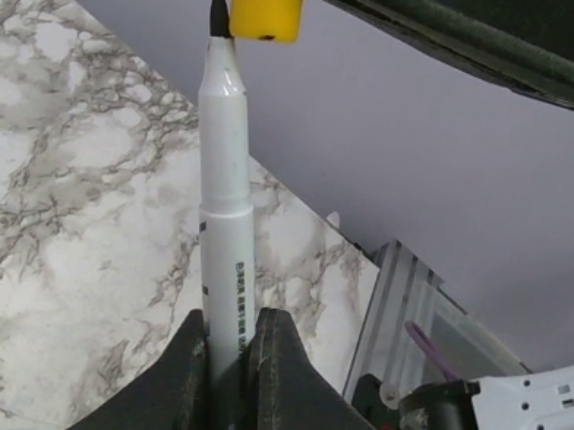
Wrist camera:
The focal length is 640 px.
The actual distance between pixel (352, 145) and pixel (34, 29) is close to 35.7 centimeters.
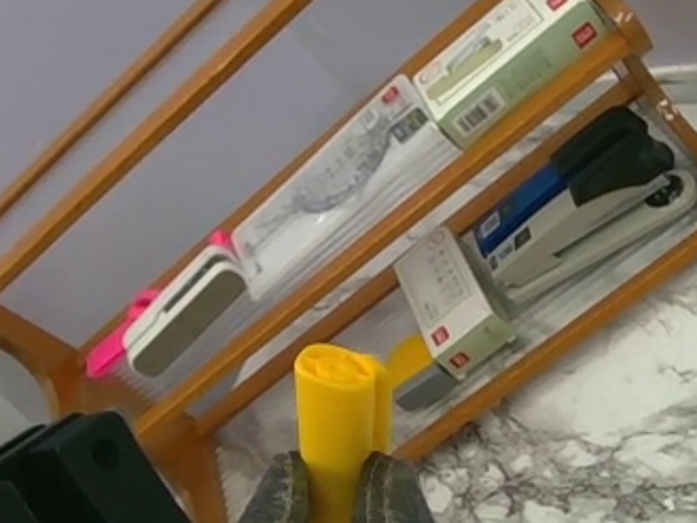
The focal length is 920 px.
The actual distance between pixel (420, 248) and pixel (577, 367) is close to 16.5 centimeters.
